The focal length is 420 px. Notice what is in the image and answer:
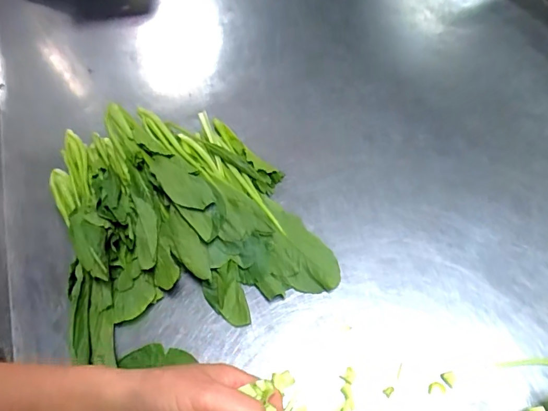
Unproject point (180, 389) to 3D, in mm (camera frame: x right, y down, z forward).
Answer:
(-64, 127, 286)

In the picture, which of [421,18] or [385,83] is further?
[421,18]

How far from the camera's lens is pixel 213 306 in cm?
54.4

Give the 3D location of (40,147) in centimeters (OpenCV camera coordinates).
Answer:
(-40.1, -9.9, 71.5)

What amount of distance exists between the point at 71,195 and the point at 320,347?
0.426 meters

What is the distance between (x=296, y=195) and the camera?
0.632m

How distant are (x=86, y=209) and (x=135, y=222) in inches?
2.50

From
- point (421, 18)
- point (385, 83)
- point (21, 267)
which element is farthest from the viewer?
point (421, 18)

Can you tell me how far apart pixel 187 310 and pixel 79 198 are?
0.754 ft

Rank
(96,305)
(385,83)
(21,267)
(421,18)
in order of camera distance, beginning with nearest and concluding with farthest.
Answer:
(96,305)
(21,267)
(385,83)
(421,18)

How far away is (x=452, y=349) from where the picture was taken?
0.495 metres

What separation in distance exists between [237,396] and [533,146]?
1.930 feet

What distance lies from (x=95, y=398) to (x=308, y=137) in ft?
1.585

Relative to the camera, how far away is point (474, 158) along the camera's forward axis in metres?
0.638

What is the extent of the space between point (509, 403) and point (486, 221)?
229 millimetres

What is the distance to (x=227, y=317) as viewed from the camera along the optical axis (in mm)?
530

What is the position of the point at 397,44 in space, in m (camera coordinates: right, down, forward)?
(0.223, -0.292, 0.752)

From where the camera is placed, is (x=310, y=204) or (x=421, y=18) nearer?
(x=310, y=204)

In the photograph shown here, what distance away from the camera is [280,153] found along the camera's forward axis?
680 millimetres

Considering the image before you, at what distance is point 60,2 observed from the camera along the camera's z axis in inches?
38.51

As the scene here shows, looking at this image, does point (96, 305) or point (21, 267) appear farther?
point (21, 267)

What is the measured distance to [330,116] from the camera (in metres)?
0.673

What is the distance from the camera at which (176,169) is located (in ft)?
1.922
